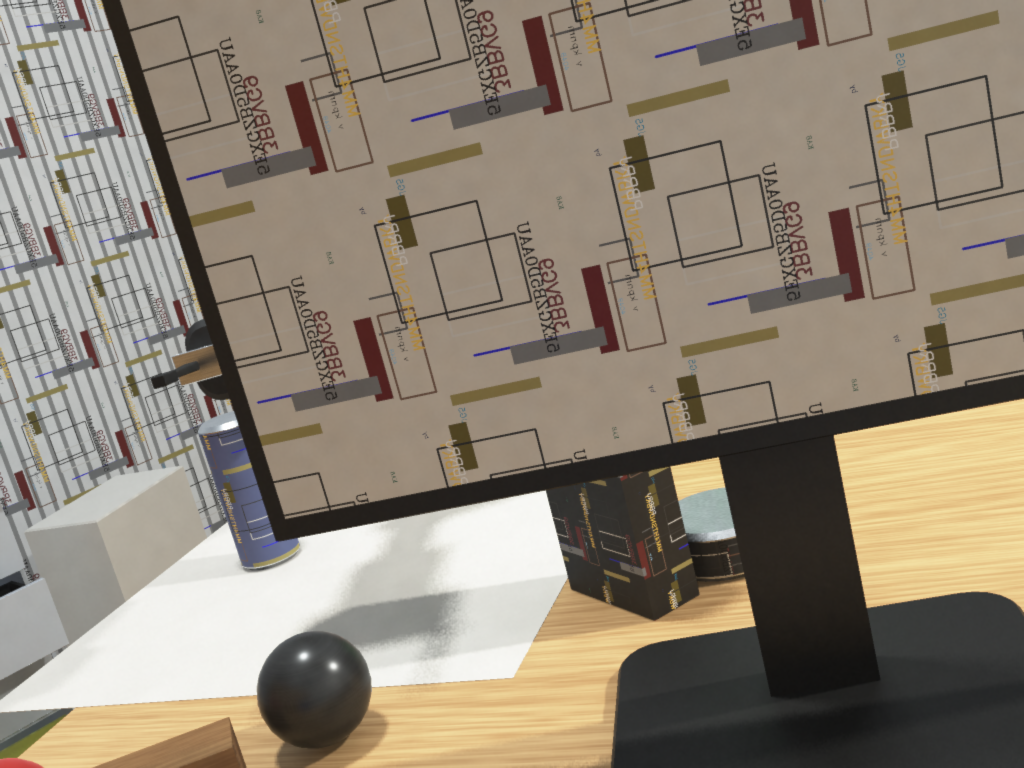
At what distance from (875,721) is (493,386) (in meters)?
0.241

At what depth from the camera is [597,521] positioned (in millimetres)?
726

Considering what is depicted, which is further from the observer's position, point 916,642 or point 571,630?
point 571,630

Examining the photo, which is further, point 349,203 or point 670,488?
point 670,488

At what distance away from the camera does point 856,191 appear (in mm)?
496

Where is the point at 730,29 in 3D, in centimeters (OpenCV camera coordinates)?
(9.4, -15.2, 48.5)

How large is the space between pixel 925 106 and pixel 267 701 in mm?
461

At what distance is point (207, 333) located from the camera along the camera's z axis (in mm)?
740

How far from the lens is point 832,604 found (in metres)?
0.560

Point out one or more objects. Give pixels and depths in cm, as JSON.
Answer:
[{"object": "ball", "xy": [314, 689], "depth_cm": 63.1}]

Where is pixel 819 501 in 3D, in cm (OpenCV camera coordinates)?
(14.9, 5.7, 54.7)

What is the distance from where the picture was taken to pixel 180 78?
0.522 meters

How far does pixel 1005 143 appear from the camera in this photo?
0.483m

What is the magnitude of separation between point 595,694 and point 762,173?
0.312 meters

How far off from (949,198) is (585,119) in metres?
0.163

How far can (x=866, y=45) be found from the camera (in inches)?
18.88

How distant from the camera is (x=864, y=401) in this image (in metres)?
0.521

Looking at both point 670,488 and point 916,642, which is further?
point 670,488
